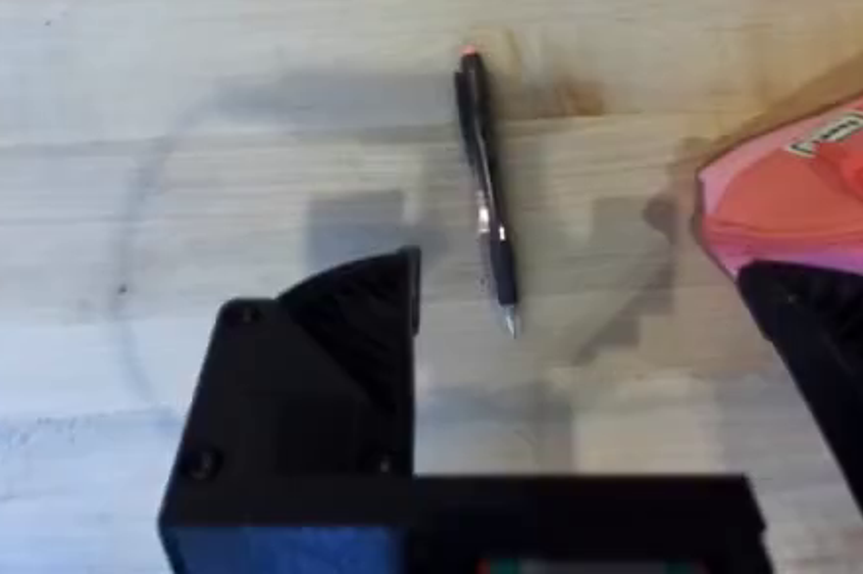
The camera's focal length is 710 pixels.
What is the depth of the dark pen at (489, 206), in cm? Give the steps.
Physical size ≈ 14.4 cm
Edges: (466, 50), (508, 331)
Size in pixels = √((508 − 466)² + (331 − 50)²) = 284 px
Depth = focal length × physical size ÷ size in pixels = 710 × 14.4 ÷ 284 = 36.0 cm
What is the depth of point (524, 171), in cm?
36.4
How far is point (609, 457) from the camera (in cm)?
38.1
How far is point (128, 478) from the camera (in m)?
0.367
